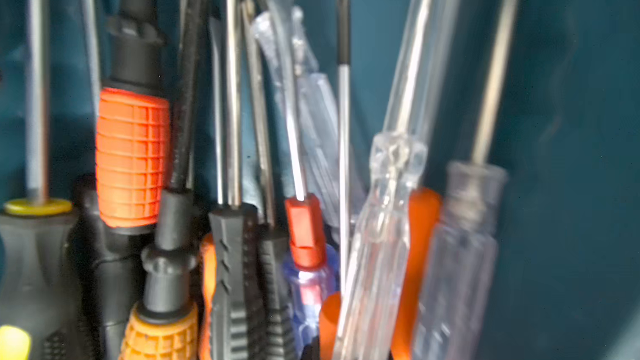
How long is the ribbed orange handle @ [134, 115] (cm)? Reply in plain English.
My estimate is 4.0cm.
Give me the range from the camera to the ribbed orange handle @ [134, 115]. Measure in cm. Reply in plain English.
Approximately 8.3cm.
